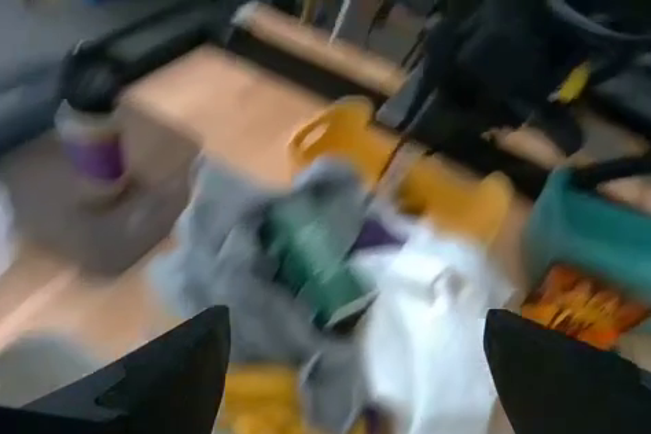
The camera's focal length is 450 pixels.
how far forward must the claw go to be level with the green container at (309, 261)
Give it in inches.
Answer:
That'd be 5 in.
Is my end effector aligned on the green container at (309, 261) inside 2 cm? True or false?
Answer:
false
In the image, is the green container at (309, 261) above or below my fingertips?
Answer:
The green container at (309, 261) appears above the fingertips in the image.
